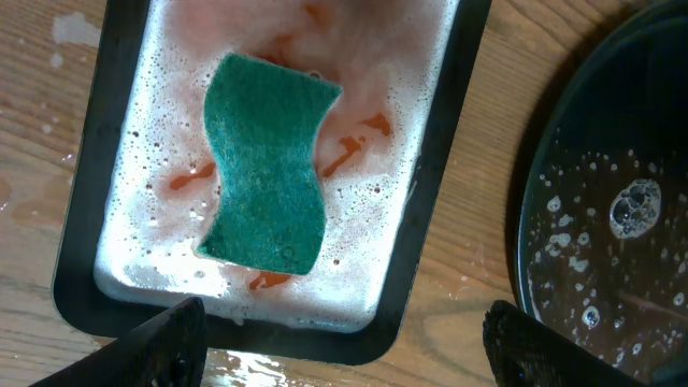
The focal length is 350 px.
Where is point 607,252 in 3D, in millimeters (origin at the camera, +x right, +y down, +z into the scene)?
(217, 48, 287)

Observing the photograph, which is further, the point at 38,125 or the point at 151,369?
the point at 38,125

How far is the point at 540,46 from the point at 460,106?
0.094m

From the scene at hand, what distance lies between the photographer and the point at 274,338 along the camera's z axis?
8.87 inches

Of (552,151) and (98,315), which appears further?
(552,151)

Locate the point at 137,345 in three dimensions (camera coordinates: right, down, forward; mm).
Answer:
(-40, 29, 66)

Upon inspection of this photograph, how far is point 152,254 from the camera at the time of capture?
0.679ft

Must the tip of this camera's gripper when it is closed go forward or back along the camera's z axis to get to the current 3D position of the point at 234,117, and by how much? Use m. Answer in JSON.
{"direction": "forward", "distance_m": 0.095}

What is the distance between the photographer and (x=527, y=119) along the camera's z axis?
261 millimetres

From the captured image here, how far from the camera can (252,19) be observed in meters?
0.202

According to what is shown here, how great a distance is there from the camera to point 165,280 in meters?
0.211

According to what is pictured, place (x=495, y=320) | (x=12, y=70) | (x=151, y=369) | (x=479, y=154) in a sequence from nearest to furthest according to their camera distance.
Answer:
(x=151, y=369)
(x=495, y=320)
(x=12, y=70)
(x=479, y=154)

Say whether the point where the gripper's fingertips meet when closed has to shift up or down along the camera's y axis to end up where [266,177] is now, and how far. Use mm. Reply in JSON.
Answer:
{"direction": "up", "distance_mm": 43}

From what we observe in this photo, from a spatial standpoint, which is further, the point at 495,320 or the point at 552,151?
the point at 552,151

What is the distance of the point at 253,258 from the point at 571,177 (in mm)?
241

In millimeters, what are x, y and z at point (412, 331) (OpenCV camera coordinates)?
(50, 105, 266)

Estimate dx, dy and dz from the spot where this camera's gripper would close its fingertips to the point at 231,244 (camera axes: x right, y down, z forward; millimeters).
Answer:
(-64, -5, 102)

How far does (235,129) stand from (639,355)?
0.391 meters

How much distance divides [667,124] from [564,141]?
0.334ft

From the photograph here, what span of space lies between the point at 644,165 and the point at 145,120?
36.8 cm

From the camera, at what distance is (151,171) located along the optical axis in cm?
20.1

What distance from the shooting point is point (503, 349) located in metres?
0.085

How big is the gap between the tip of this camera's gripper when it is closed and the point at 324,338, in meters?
0.157

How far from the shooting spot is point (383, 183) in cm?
23.5

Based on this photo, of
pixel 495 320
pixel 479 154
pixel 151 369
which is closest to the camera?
pixel 151 369

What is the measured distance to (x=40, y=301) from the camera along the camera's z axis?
0.204 meters

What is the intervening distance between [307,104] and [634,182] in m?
0.275
